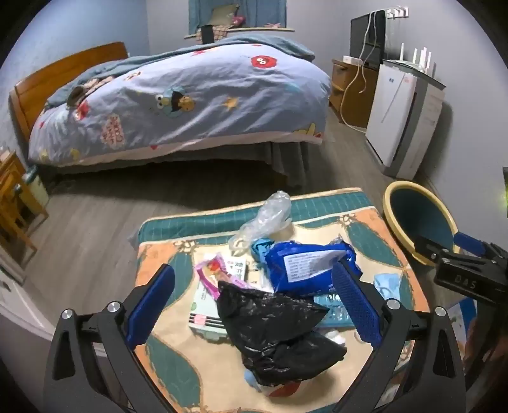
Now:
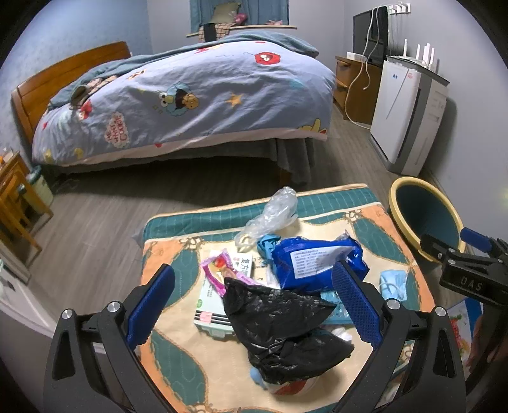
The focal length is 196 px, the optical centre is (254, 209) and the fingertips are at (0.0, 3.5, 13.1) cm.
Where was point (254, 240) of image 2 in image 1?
[248, 243]
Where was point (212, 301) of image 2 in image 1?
[206, 304]
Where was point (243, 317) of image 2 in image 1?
[237, 321]
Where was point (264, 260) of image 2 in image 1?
[258, 263]
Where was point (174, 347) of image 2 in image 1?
[169, 349]
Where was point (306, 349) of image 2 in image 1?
[299, 352]
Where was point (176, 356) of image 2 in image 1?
[171, 359]
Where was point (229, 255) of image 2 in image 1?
[223, 258]
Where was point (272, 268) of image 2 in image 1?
[265, 272]
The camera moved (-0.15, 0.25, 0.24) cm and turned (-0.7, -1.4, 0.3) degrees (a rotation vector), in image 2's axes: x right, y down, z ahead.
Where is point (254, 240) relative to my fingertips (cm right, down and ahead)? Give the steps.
Same point in image 1: (248, 243)
Lens distortion: small
With the camera's turn undone = (248, 243) rotated by (0.7, 1.4, -0.3) degrees = (253, 241)
Shift in x = 253 − 254 = -1 px, too small to triangulate
Depth by eye ≈ 33.8 cm
Right of the camera = (x − centre x) × depth / focal length = (254 − 254) × 33.8 / 196 = 0.0 cm
Down from the camera = (y − centre y) × depth / focal length = (240 − 209) × 33.8 / 196 = 5.3 cm
Offset = (right, down, depth) − fingertips = (0.0, 5.3, 33.8) − (0.0, 3.5, 13.1) = (0.0, 1.8, 20.7) cm
Between the fingers? no
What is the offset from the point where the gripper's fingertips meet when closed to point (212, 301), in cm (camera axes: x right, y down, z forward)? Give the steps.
Same point in image 1: (206, 304)
Lens distortion: too large to triangulate
Depth by eye ≈ 25.5 cm
Right of the camera ≈ -6.0 cm
Down from the camera ≈ 13.1 cm
Offset = (right, down, depth) − fingertips = (-6.0, 13.1, 25.5) − (0.0, 3.5, 13.1) = (-6.0, 9.6, 12.4) cm
Between the fingers? no
